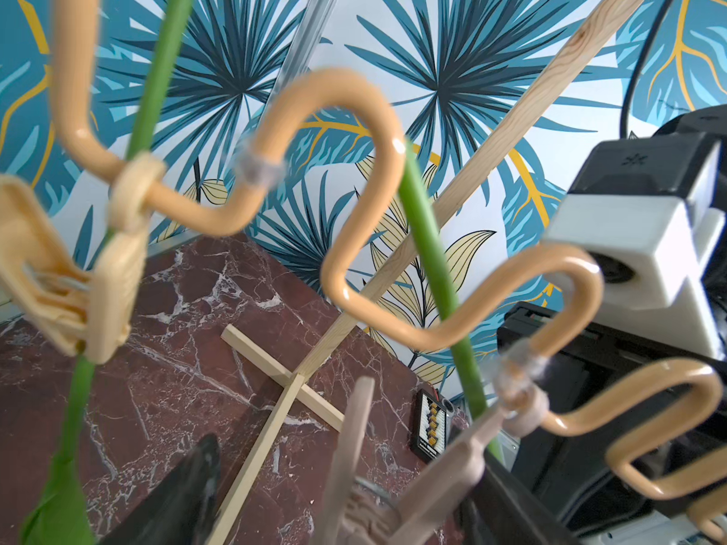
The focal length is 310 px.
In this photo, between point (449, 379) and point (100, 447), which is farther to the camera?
point (449, 379)

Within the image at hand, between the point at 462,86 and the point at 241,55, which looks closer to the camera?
the point at 241,55

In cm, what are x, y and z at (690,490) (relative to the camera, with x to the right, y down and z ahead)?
(12.5, 7.9, 13.0)

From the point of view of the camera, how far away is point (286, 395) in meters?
0.427

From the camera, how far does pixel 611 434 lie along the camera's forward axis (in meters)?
0.125

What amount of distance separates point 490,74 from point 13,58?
0.613m

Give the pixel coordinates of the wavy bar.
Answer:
[320, 82]

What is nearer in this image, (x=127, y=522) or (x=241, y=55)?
(x=127, y=522)

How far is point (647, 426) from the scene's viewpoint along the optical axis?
120 mm

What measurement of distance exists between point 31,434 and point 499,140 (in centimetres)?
52.3

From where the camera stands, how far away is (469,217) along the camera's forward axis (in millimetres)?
636

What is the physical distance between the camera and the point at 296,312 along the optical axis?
0.626 m

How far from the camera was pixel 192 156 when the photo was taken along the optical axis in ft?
1.642

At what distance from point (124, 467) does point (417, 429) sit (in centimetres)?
46.5

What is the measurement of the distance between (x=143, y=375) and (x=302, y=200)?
1.501ft

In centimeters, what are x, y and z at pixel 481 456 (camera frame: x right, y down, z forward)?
(3.0, 4.4, 8.1)

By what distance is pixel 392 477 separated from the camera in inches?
19.63

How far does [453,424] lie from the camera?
0.681 meters
